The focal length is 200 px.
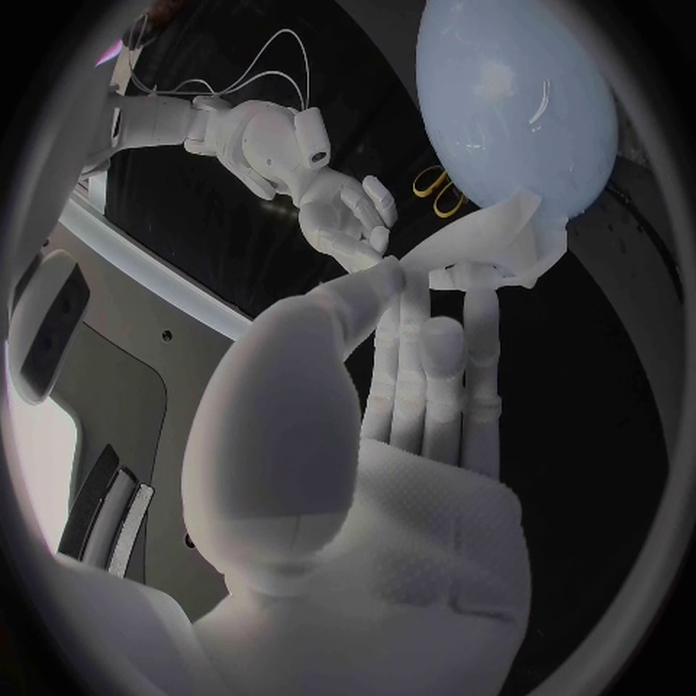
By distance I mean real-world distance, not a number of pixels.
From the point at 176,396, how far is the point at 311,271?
1.196 meters

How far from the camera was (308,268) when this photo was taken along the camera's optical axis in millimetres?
1425

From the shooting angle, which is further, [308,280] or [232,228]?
[308,280]

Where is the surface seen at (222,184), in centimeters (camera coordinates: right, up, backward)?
(-73.8, 75.7, -84.3)

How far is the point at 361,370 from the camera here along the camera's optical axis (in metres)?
0.898

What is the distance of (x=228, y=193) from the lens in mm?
891

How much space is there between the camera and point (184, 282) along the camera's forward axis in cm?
123.7

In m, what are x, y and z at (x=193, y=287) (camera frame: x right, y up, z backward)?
(-1.302, 0.403, -1.299)

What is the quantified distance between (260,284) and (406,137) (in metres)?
1.341

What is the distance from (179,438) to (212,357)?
569 mm

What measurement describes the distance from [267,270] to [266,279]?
0.283 feet

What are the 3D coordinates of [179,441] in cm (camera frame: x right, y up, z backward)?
(-104.3, -45.5, -87.7)

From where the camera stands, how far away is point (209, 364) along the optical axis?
4.134ft

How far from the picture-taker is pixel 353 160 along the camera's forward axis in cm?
87.6

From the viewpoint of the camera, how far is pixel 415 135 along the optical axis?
0.754 m

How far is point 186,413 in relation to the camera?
983 millimetres

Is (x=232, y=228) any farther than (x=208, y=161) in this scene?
Yes

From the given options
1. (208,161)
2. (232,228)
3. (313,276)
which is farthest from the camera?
(313,276)

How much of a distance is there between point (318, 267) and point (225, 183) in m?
0.799

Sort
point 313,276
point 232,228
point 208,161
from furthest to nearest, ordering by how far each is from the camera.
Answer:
point 313,276 > point 232,228 > point 208,161

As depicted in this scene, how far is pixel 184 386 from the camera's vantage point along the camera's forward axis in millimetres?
1037

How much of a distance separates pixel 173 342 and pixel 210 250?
1.943 ft

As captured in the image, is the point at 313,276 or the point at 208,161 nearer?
the point at 208,161
